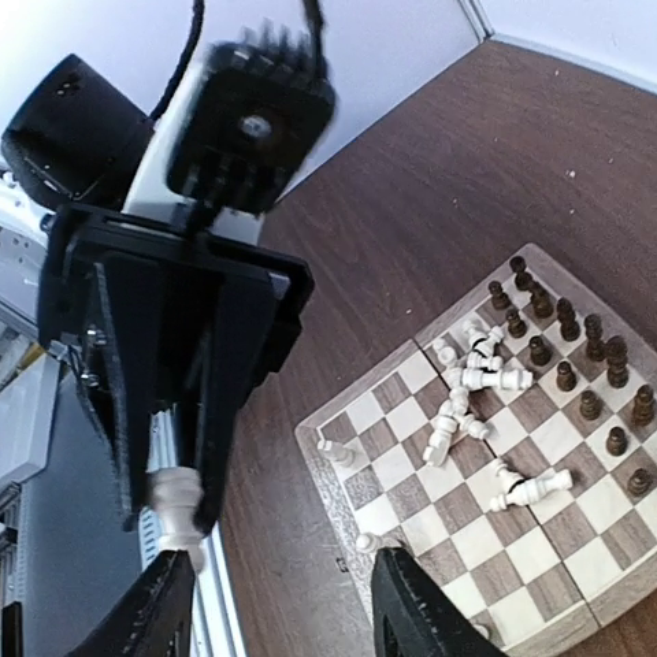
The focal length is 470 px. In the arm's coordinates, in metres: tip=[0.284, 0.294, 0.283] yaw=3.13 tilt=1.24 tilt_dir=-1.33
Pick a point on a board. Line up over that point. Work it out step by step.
Board: at (544, 574)
Where the gripper would land: (509, 610)
Error right in the image ~ 0.027 m
Error up in the image ~ 0.017 m
Image right, in the arm's axes = (cos(yaw), sin(yaw)) = (cos(3.13), sin(3.13)) = (-1.000, 0.012)
Image up, in the arm's axes = (-sin(yaw), cos(yaw)) = (-0.012, -1.000)
Move = error right * image right + error up * image up = 0.027 * (-1.000, 0.012) + 0.017 * (-0.012, -1.000) = (-0.027, -0.017) m
Target = tip + move = (0.284, 0.294) + (-0.027, -0.017) = (0.257, 0.277) m
Length of the move = sqrt((-0.027)**2 + (-0.017)**2) = 0.032 m
Lined up to begin with (within 0.02 m)? 0.032 >= 0.02, so no
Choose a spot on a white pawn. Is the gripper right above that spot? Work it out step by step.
White pawn: at (340, 455)
Where the gripper would land: (509, 610)
Error right in the image ~ -0.106 m
Error up in the image ~ 0.151 m
Image right, in the arm's axes = (cos(yaw), sin(yaw)) = (cos(3.13), sin(3.13)) = (-1.000, 0.012)
Image up, in the arm's axes = (-sin(yaw), cos(yaw)) = (-0.012, -1.000)
Move = error right * image right + error up * image up = -0.106 * (-1.000, 0.012) + 0.151 * (-0.012, -1.000) = (0.104, -0.152) m
Target = tip + move = (0.284, 0.294) + (0.104, -0.152) = (0.388, 0.142) m
Length of the move = sqrt(0.104**2 + (-0.152)**2) = 0.184 m
Lined up (within 0.02 m)? 0.184 >= 0.02, so no
